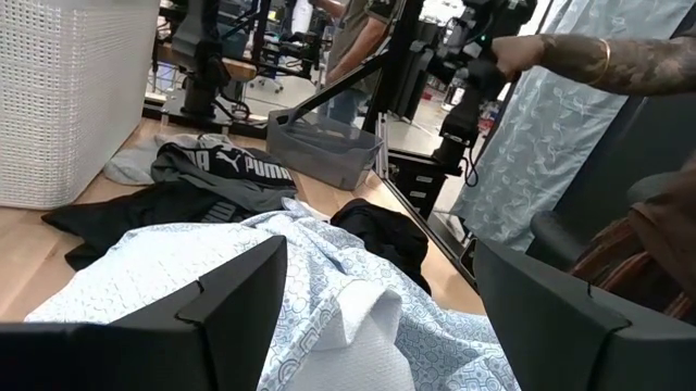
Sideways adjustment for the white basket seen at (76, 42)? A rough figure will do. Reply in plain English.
About 0.26m to the left.
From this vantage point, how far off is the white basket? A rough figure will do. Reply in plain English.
0.31m or so.
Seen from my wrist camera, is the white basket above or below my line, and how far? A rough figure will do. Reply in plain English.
Move 0.08m up.
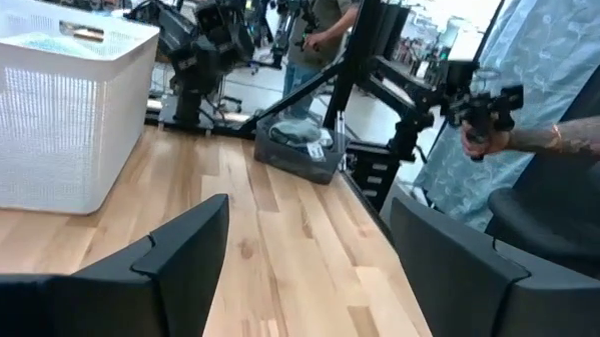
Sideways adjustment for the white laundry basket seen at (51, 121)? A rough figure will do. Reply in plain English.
About 0.27m to the left.
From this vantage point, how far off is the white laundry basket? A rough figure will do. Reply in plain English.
0.36m or so.
